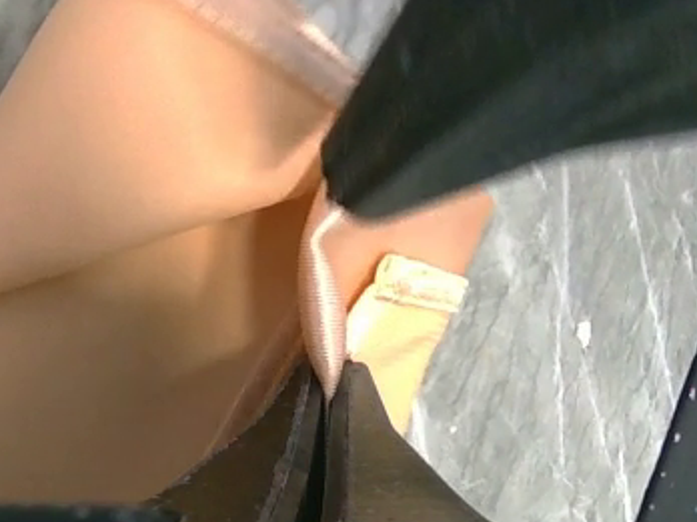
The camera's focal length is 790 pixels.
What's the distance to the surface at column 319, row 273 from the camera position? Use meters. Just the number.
0.127
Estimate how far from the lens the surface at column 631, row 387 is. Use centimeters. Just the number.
27.0
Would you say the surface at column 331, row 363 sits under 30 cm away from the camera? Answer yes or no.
Yes.
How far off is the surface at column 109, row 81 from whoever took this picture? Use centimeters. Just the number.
11.6
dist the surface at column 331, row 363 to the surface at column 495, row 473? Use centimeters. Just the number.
10.7
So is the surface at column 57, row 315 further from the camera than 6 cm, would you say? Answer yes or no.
Yes.
